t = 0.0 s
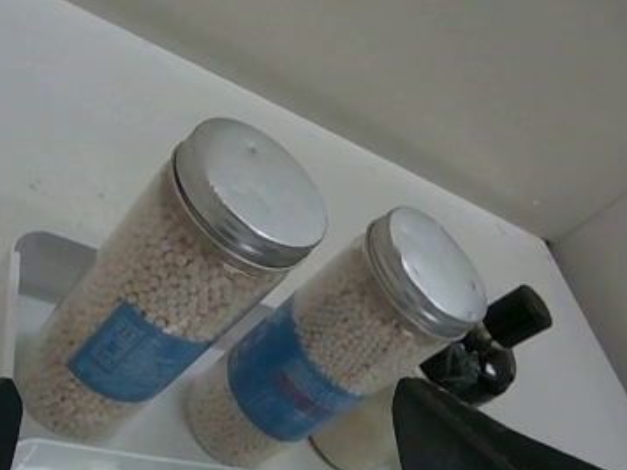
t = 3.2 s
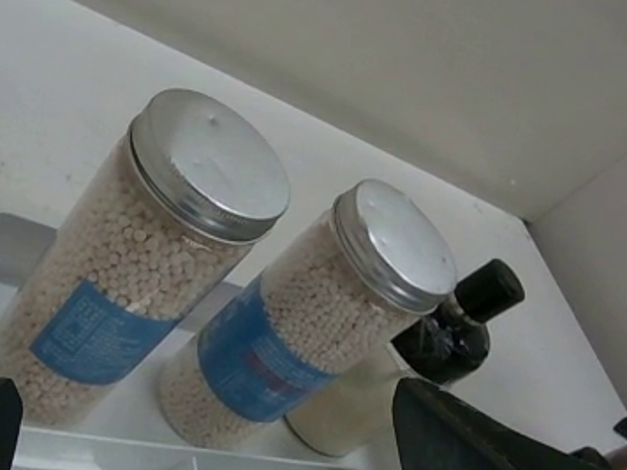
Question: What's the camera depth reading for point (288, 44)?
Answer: ~655 mm

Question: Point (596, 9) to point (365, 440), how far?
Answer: ~528 mm

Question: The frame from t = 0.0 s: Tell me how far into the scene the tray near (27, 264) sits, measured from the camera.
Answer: ~305 mm

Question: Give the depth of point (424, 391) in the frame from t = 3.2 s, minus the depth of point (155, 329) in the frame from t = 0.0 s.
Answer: -111 mm

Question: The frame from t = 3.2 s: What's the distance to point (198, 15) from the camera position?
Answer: ~606 mm

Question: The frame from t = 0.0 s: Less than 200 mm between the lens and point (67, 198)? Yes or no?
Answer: no

